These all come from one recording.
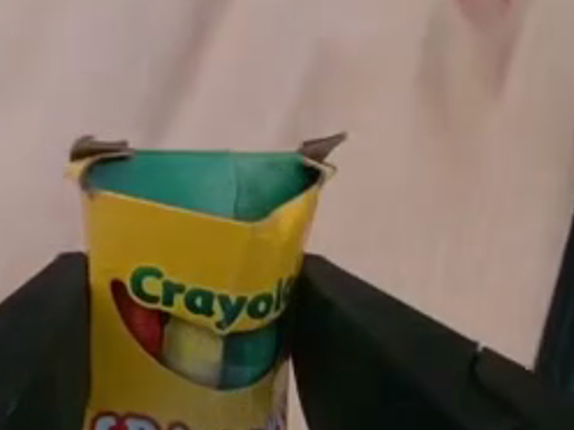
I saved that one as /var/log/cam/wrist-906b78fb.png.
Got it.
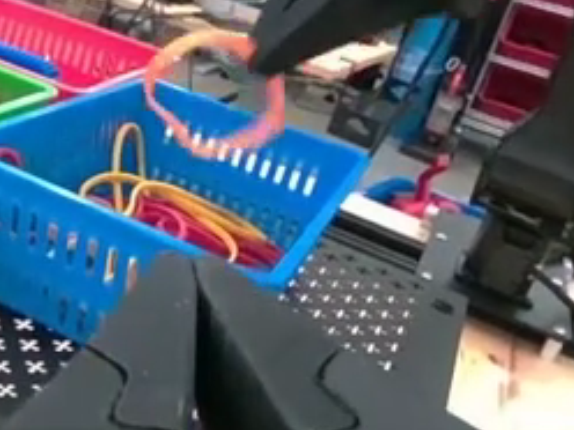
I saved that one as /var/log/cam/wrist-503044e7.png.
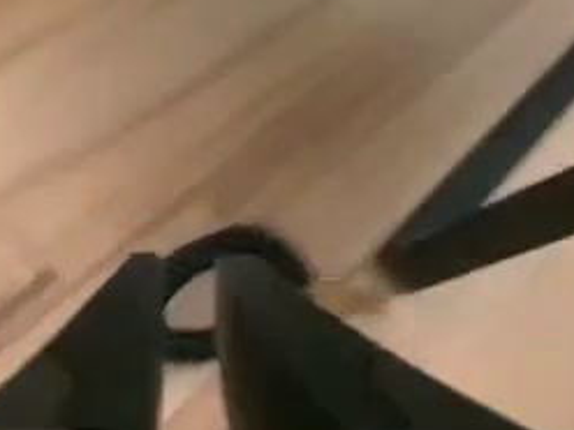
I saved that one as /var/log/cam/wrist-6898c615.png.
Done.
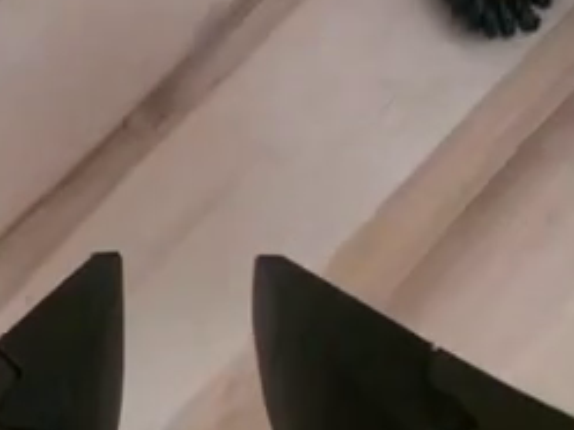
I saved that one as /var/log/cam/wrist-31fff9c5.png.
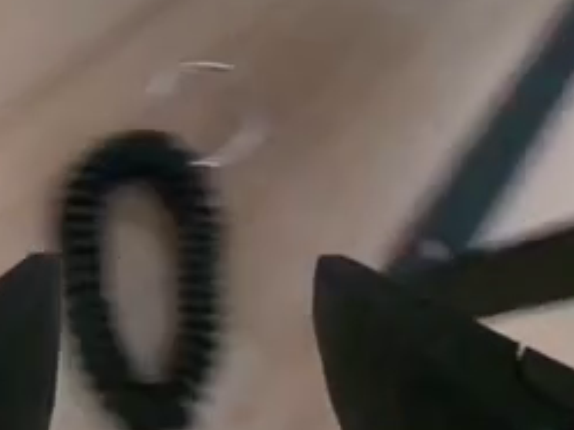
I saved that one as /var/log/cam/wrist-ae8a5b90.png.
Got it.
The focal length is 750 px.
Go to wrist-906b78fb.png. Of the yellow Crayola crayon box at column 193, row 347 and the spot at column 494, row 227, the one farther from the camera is the spot at column 494, row 227.
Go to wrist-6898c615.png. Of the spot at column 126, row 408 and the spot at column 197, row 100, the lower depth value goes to the spot at column 126, row 408.
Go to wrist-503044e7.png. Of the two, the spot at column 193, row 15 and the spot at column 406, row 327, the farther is the spot at column 193, row 15.
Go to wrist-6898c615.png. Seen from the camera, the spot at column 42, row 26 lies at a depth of 23.2 centimetres.
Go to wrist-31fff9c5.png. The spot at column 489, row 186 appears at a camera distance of 17.5 centimetres.
